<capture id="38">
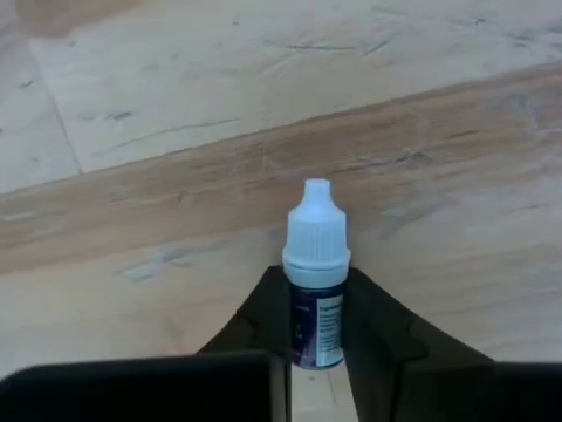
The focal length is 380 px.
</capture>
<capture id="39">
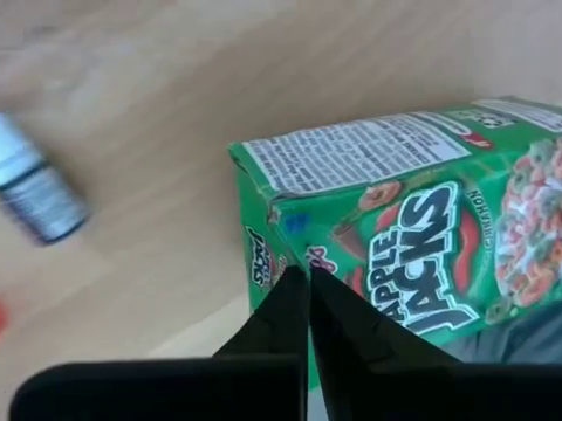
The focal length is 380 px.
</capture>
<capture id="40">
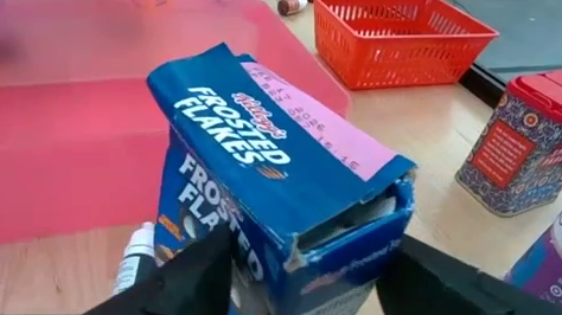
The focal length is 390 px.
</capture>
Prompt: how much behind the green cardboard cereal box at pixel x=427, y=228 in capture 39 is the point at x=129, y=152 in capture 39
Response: 2.1 centimeters

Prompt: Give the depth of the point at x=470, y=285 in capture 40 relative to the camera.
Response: 6.9 centimeters

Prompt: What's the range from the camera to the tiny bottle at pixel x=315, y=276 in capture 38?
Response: 9.0 centimeters

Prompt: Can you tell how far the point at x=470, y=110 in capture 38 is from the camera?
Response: 8.4 centimeters

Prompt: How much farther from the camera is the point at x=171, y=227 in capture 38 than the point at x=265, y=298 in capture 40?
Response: 2.2 centimeters

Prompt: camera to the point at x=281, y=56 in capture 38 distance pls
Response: 8.6 centimeters

